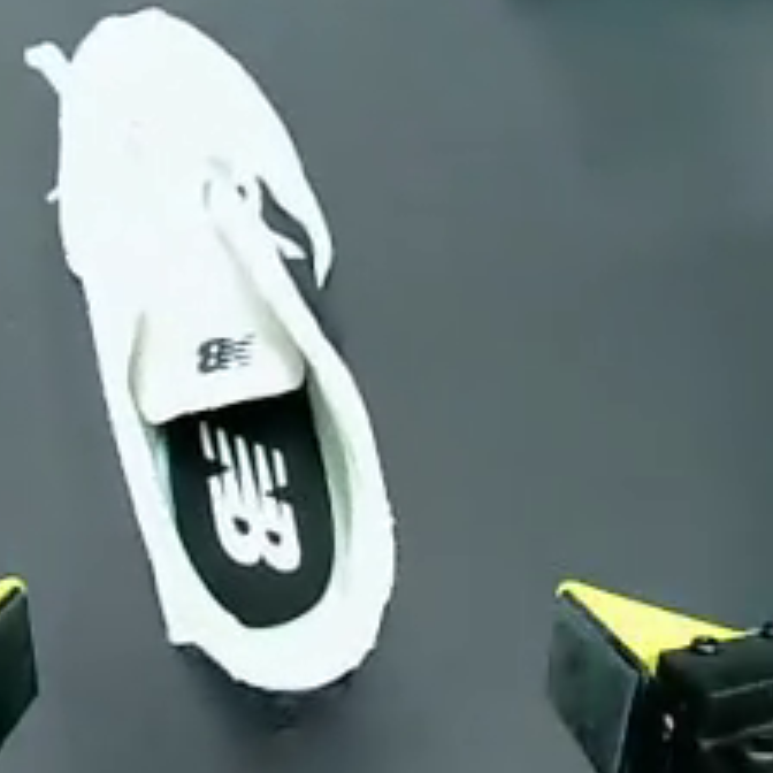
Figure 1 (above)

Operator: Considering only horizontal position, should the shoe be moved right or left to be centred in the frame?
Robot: Right.
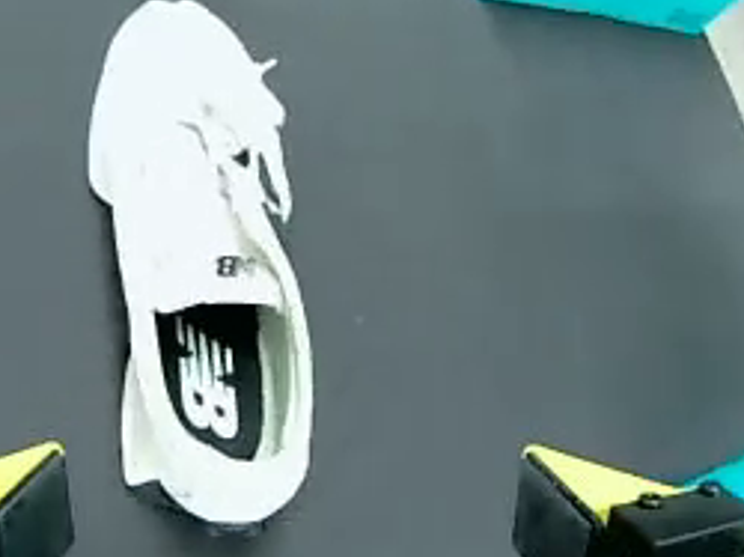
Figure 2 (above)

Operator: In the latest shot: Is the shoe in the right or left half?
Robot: Left.
